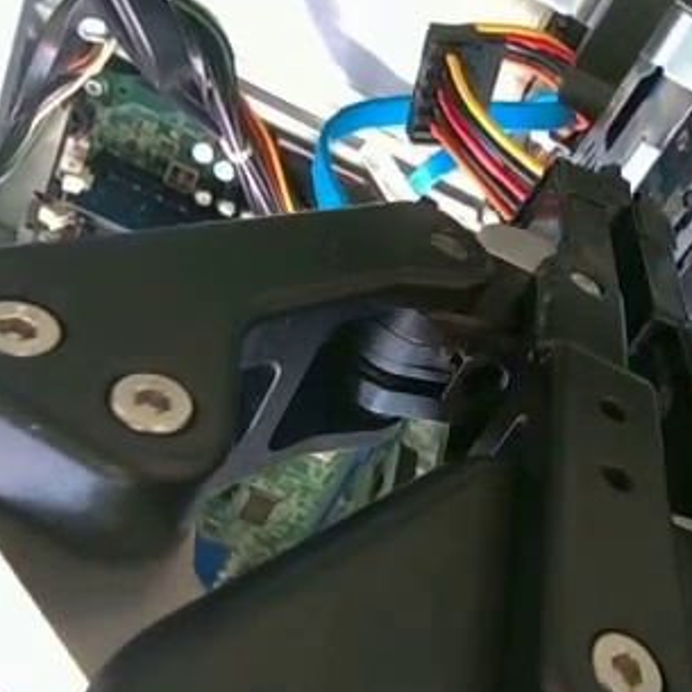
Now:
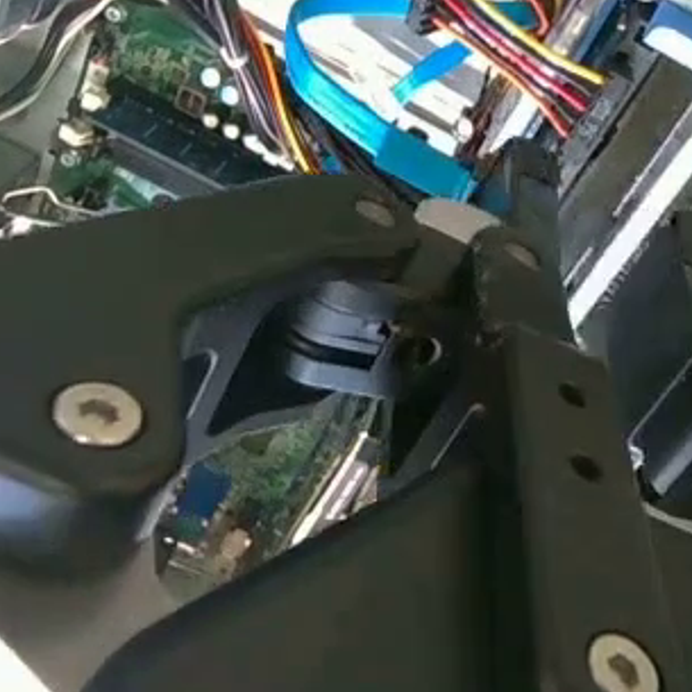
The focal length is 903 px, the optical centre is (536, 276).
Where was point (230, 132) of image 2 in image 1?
[225, 209]
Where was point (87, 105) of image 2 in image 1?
[68, 187]
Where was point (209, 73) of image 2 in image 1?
[201, 148]
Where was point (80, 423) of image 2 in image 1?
on the gripper
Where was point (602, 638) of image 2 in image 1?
on the gripper
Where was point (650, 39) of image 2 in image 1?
out of view
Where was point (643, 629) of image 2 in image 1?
on the gripper
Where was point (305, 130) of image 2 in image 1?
hidden
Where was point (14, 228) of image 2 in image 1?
out of view
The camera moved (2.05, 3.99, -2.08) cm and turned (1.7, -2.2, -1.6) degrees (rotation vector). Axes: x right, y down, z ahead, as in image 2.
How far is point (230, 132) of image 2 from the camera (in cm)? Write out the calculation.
Same point in image 1: (225, 209)
Lens distortion: small
With the camera's turn undone = (225, 209) rotated by (-1.7, 2.2, 1.6) degrees = (265, 228)
Parallax in y = 228 - 132 = 96 px
Pixels from centre = 228 - 276 = -48 px
Depth = (focal length × move down - pixels from centre × move ahead) / parallax = (903 × 3.99 - (-48) × (-2.08)) / 96 = (3602.97 - 99.84) / 96 = 3503.13 / 96 = 36.5 cm
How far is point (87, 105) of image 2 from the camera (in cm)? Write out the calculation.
Same point in image 1: (68, 187)
Lens distortion: small
With the camera's turn undone = (68, 187) rotated by (-1.7, 2.2, 1.6) degrees = (115, 203)
Parallax in y = 203 - 105 = 98 px
Pixels from centre = 203 - 276 = -73 px
Depth = (focal length × move down - pixels from centre × move ahead) / parallax = (903 × 3.99 - (-73) × (-2.08)) / 98 = (3602.97 - 151.84) / 98 = 3451.13 / 98 = 35.2 cm
